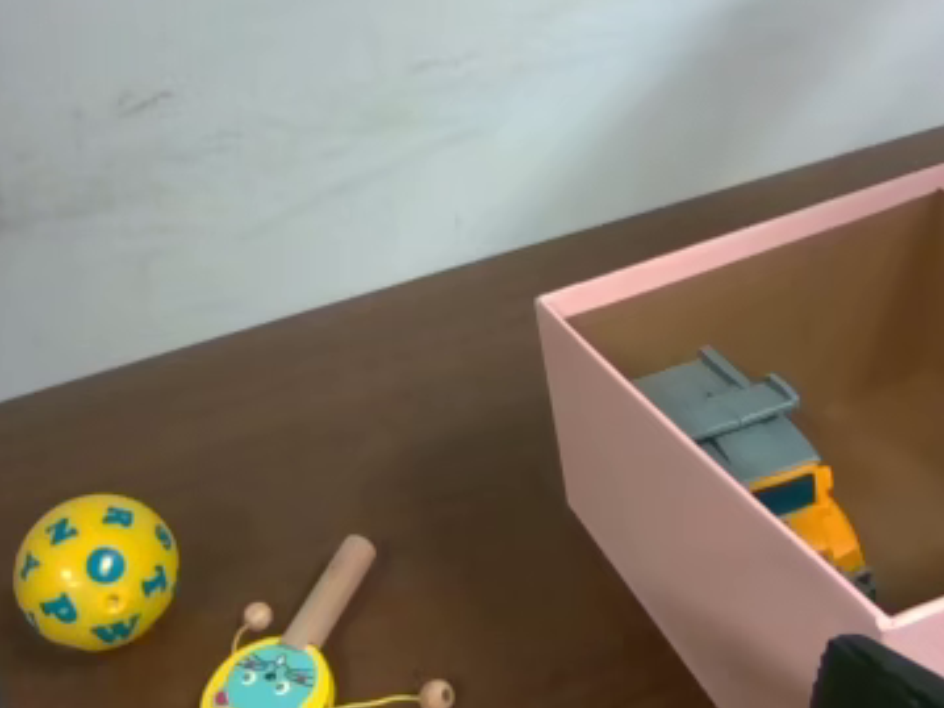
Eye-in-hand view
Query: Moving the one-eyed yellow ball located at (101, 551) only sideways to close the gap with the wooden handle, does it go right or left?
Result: right
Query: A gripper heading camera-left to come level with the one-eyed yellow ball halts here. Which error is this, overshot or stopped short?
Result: stopped short
